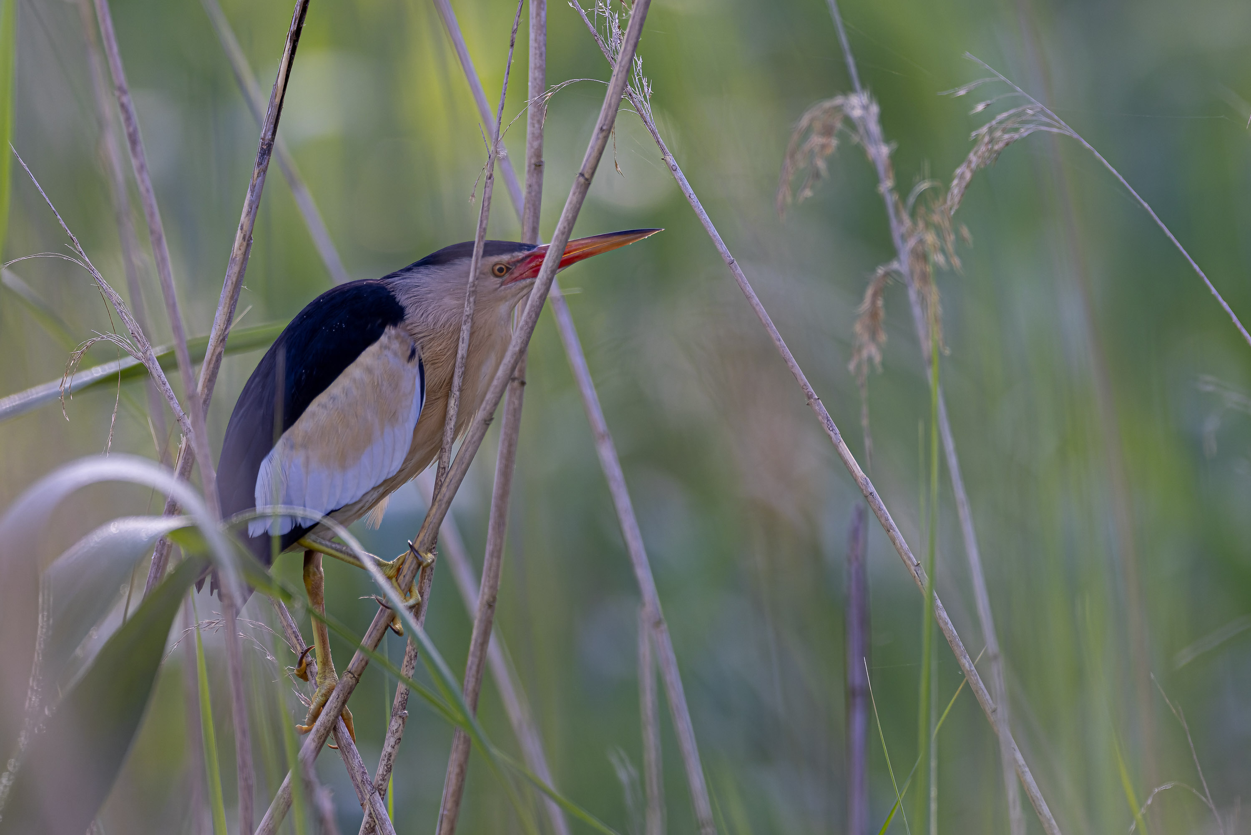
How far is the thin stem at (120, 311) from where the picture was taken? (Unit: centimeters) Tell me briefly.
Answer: 47.3 cm.
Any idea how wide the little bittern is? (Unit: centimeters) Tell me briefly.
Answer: roughly 9.7 cm
